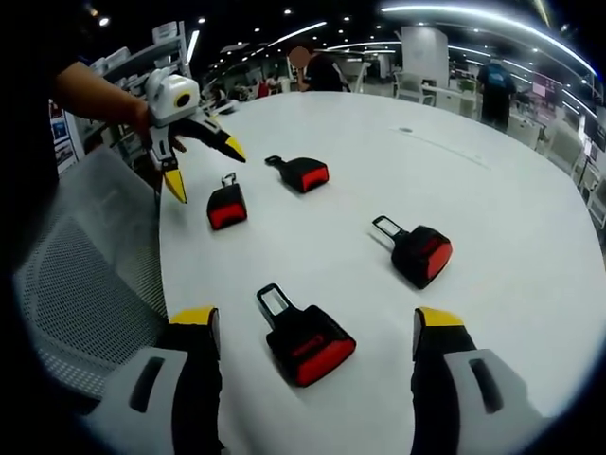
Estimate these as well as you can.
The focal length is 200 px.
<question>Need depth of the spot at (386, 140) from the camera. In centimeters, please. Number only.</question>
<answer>41</answer>
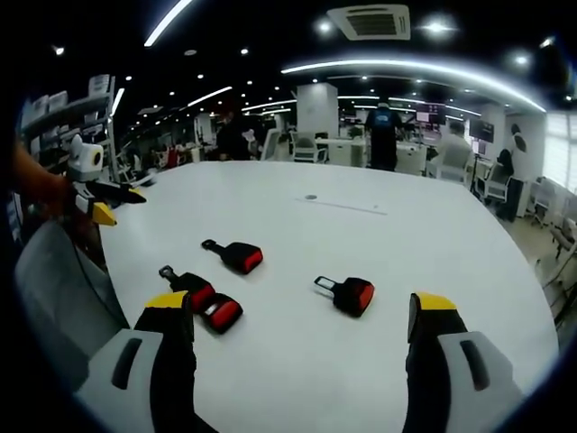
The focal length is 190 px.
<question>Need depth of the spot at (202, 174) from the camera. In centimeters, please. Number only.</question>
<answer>121</answer>
